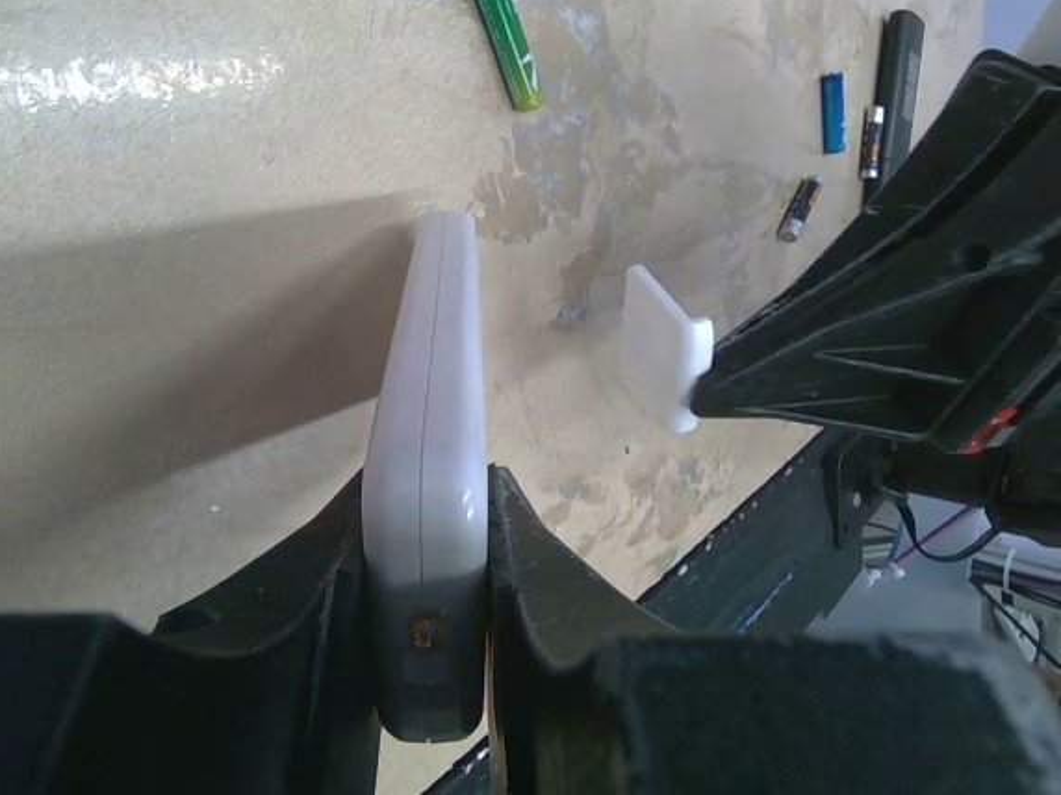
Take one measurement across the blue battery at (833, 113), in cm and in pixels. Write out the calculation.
Physical size ~ 4.2 cm
Opposite edges: (832, 73), (835, 152)
Size in the image = sqrt((835 - 832)**2 + (152 - 73)**2) = 79 px
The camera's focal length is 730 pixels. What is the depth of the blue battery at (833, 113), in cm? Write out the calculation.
Depth = focal length * physical size / size in the image = 730 * 4.2 / 79 = 38.8 cm
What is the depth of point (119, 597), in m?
0.168
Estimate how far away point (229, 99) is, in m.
0.173
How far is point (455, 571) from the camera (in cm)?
9.2
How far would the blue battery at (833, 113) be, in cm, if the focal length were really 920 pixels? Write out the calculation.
Depth = focal length * physical size / size in the image = 920 * 4.2 / 79 = 48.9 cm
